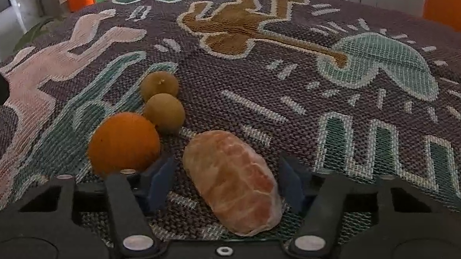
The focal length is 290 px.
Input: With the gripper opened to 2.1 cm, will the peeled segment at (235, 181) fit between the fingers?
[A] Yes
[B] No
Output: [B]
